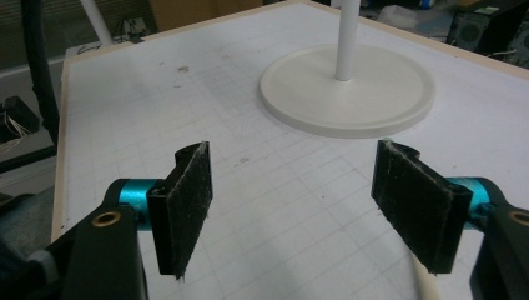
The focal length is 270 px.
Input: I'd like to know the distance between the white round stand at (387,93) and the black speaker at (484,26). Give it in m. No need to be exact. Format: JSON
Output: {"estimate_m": 1.37}
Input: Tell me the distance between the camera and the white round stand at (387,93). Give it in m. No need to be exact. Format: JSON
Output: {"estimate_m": 0.30}
